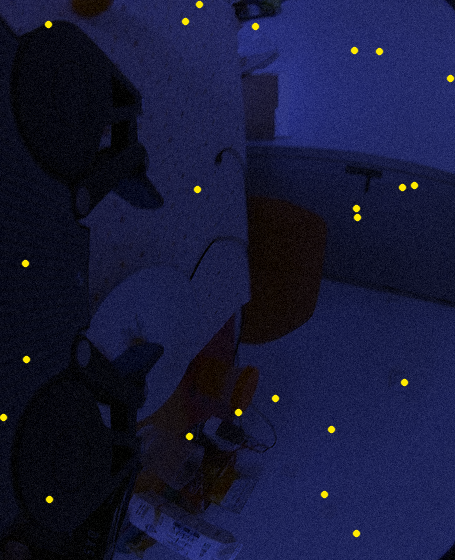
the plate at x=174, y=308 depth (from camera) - 14 in.
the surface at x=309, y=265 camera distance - 31 in.
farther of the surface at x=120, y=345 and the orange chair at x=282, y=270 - The orange chair at x=282, y=270.
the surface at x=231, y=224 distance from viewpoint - 20 in.
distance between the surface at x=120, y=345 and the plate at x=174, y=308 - 4 in.
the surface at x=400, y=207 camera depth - 50 in.
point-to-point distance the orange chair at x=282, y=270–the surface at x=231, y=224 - 14 in.
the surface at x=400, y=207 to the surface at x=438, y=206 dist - 11 in.
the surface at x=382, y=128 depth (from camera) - 45 in.
